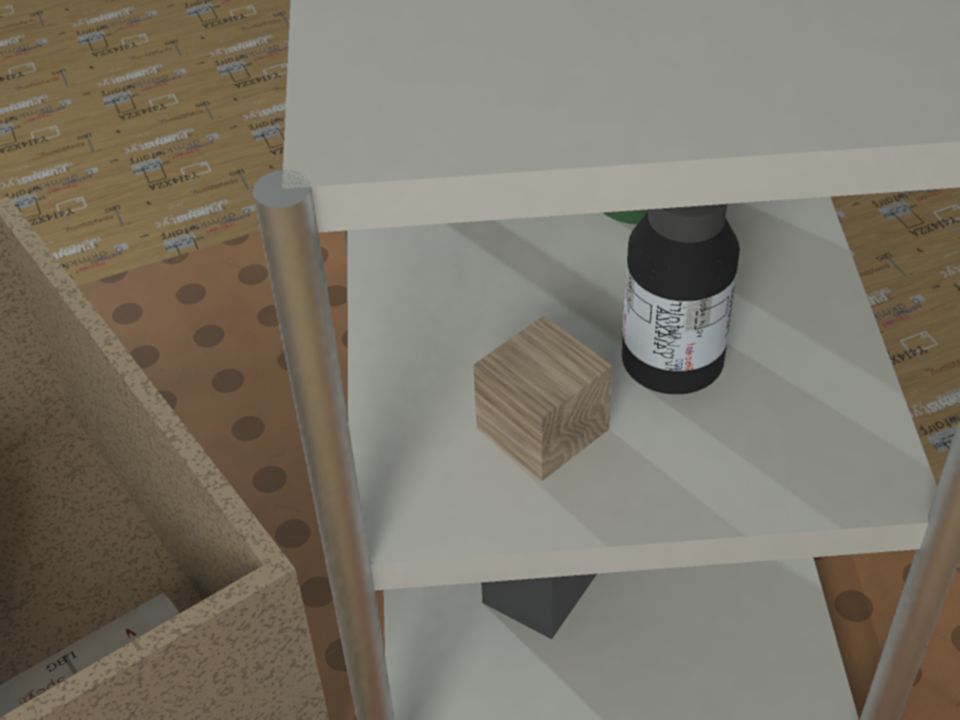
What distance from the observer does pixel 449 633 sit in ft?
2.395

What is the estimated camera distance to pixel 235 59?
2.427 metres

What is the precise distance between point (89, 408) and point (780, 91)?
494 mm

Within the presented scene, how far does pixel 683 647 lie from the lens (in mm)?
720

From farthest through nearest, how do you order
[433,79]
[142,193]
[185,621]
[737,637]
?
[142,193] → [737,637] → [185,621] → [433,79]

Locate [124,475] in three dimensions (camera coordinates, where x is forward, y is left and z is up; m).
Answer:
(0.796, 0.202, -0.066)

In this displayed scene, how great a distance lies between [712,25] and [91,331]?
360mm

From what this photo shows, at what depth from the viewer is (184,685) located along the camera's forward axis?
22.77 inches

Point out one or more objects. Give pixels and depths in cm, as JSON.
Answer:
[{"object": "block", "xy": [542, 397], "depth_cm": 53.9}]

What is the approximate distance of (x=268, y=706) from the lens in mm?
628

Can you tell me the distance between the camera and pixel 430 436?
578 millimetres

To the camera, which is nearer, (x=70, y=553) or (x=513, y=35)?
(x=513, y=35)

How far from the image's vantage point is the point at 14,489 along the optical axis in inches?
32.43

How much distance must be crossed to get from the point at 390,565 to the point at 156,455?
187mm

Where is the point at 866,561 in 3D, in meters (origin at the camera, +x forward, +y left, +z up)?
(0.773, -0.214, -0.111)

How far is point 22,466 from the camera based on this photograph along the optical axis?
2.741ft

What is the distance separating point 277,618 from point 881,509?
0.251 meters

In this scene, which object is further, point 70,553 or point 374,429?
point 70,553
